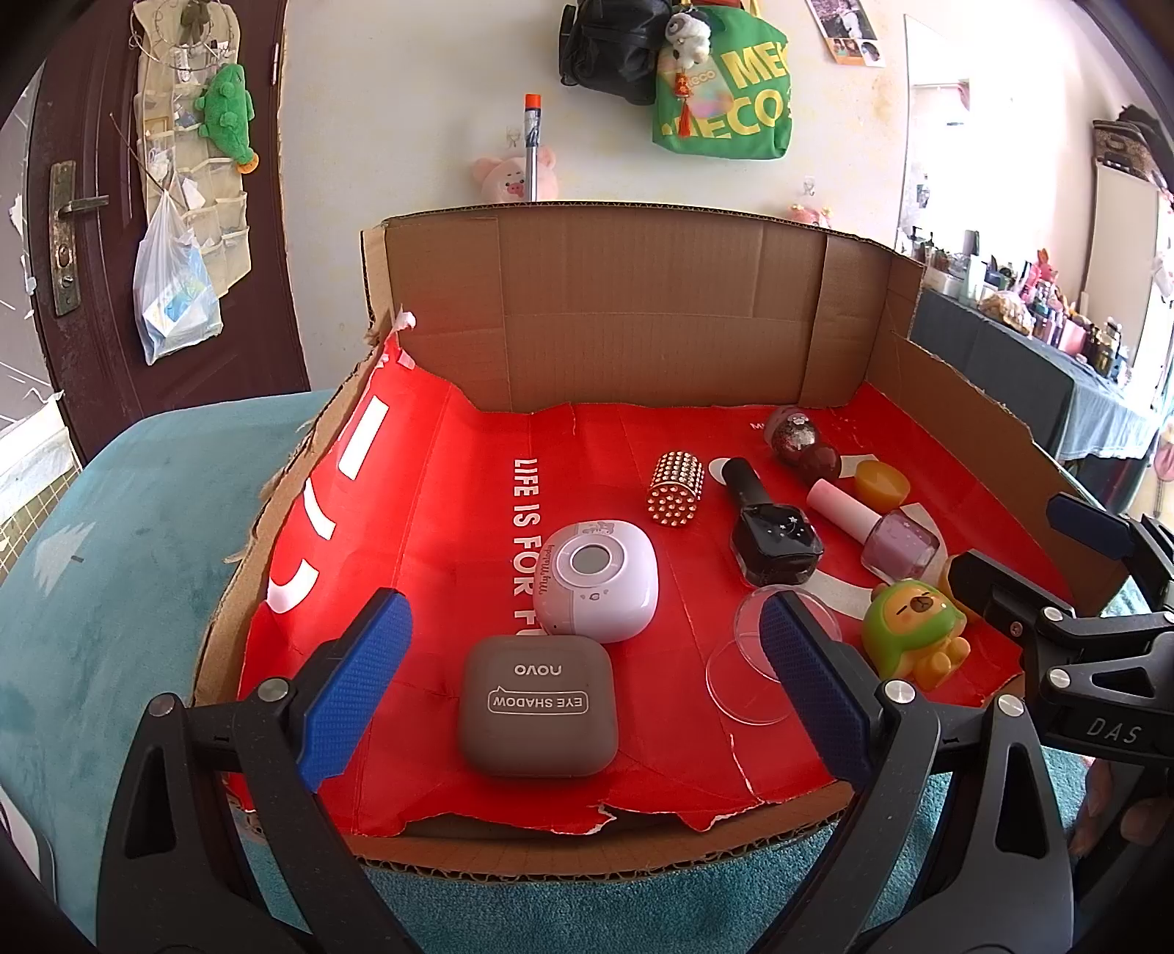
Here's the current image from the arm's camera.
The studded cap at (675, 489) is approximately 1 in in width.
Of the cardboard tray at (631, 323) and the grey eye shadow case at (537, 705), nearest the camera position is the grey eye shadow case.
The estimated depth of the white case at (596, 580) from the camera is 6 in.
